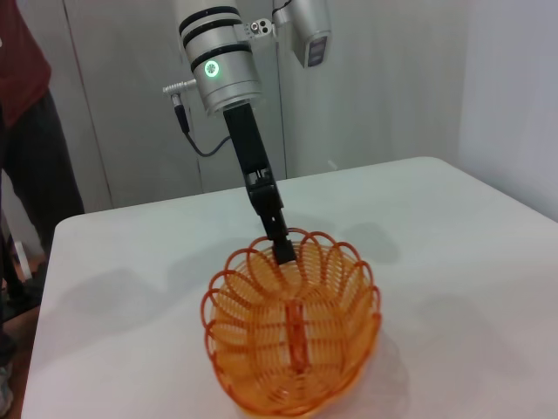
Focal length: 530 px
<question>Which is more close to camera, pixel (269, 57) or pixel (137, 333)?</question>
<answer>pixel (137, 333)</answer>
<question>i need the depth for pixel (342, 290)</question>
<answer>approximately 45.7 cm</answer>
<question>Looking at this photo, what's the depth of pixel (186, 73)?</question>
<answer>approximately 190.2 cm</answer>
<question>What's the distance from my viewpoint to pixel (295, 216)?</question>
<answer>approximately 71.1 cm</answer>
<question>Tell me the distance from the viewpoint to pixel (310, 197).</question>
<answer>approximately 76.6 cm</answer>
